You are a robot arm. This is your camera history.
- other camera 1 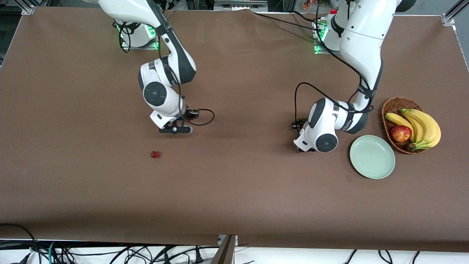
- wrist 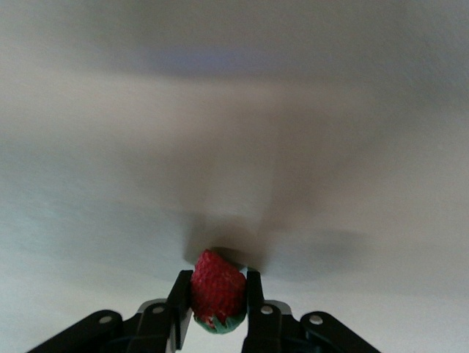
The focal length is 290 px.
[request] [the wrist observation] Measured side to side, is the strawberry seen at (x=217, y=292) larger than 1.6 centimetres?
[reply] Yes.
